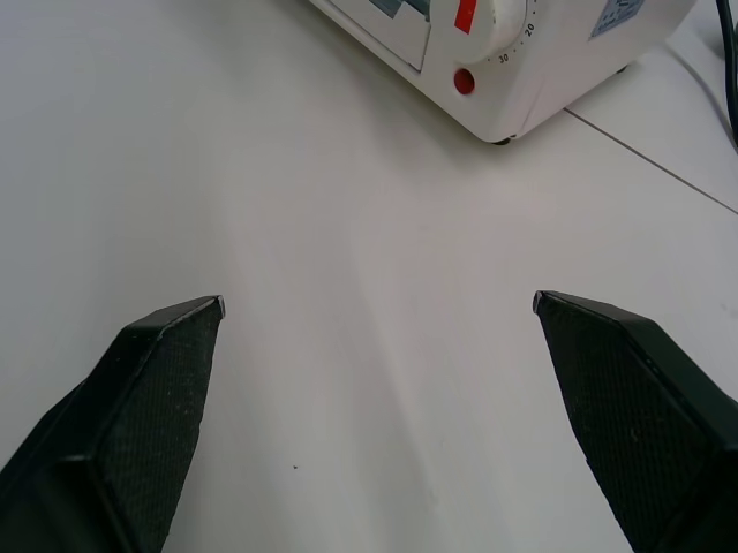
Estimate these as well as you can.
Input: What distance separates pixel (453, 446) from the camera?
Output: 0.165 m
Input: Range to pixel (288, 431)?
Output: 0.166 m
Input: Can you tell how far pixel (145, 384) is from the camera?
Output: 0.065 m
Input: Does the camera see pixel (453, 78) from a shorter distance than pixel (473, 138)?
Output: yes
Input: Work out how far pixel (145, 384) is from pixel (337, 317).
Output: 0.129 m
Input: Along the viewing direction, how far away is pixel (332, 66)?
Output: 0.283 m
Input: Depth of pixel (337, 317) from the viewer?
Output: 0.193 m
